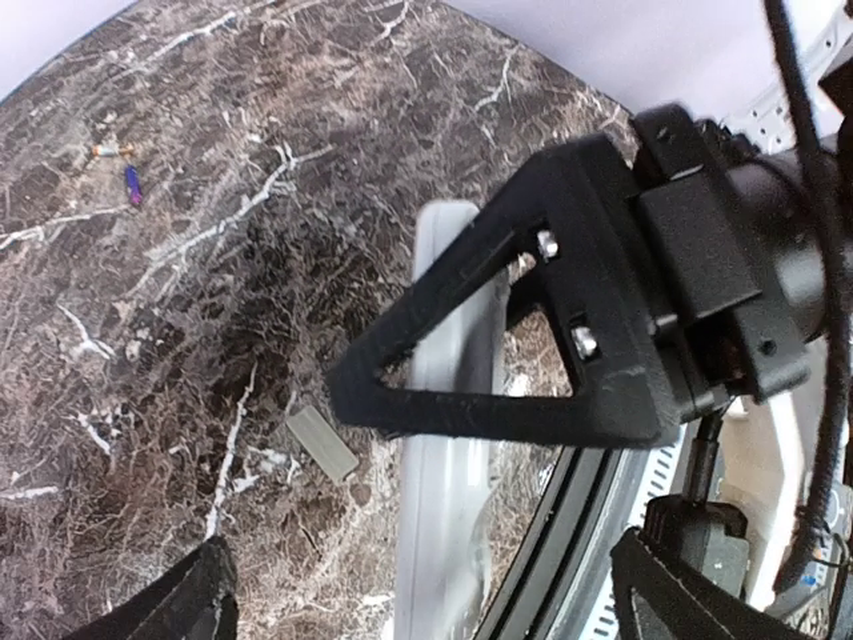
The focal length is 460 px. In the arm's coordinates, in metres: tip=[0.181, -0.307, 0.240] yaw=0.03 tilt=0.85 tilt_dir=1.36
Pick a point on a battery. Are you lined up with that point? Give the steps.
Battery: pixel (133, 184)
Going straight down, the gripper lands at: (404, 555)
Error right in the picture ≈ -0.201 m
Error up in the picture ≈ 0.259 m
Picture right, in the arm's axes = (cos(yaw), sin(yaw)) = (cos(0.03), sin(0.03)) = (1.000, 0.030)
Picture up, in the arm's axes = (-sin(yaw), cos(yaw)) = (-0.030, 1.000)
Move = error right × picture right + error up × picture up = -0.201 × (1.000, 0.030) + 0.259 × (-0.030, 1.000) = (-0.209, 0.253) m
New position = tip + move = (0.181, -0.307) + (-0.209, 0.253) = (-0.028, -0.054) m
Length of the move = √((-0.209)² + 0.253²) = 0.328 m
Lined up (within 0.02 m)? 0.328 ≥ 0.02, so no
